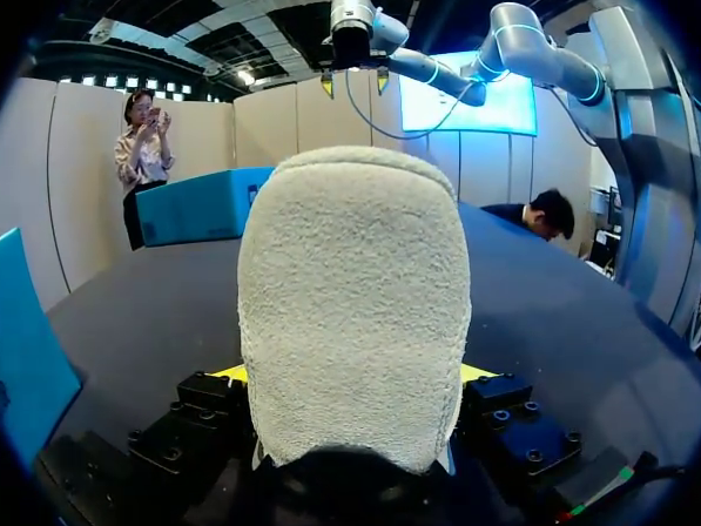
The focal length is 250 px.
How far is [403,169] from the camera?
0.050 metres

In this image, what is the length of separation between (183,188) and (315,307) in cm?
53.6

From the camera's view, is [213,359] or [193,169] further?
[193,169]

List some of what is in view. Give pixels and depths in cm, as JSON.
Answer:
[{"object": "blue shoebox", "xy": [200, 206], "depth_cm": 44.2}, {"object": "shoe", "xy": [355, 308], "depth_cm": 5.0}, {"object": "dark desk", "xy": [557, 319], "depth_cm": 17.3}]

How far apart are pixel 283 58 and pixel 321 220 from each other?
18.683 feet

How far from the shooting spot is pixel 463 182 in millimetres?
2023

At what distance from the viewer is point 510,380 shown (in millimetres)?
66

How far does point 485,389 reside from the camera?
0.212 ft

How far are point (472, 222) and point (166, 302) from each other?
1.996 ft

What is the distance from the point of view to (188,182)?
41.9 cm

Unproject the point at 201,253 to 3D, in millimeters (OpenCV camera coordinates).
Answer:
(-273, -19, 397)

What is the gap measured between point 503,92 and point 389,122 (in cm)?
109.3

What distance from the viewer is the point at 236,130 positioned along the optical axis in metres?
2.351

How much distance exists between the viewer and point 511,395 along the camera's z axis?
5.9cm

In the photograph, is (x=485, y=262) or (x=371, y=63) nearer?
(x=485, y=262)

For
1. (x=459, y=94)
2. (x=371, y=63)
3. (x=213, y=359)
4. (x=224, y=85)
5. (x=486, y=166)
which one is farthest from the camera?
(x=224, y=85)

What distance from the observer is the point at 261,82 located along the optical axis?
409.6cm

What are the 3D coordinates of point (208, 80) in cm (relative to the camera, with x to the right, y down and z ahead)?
(-283.7, -362.8, 331.7)
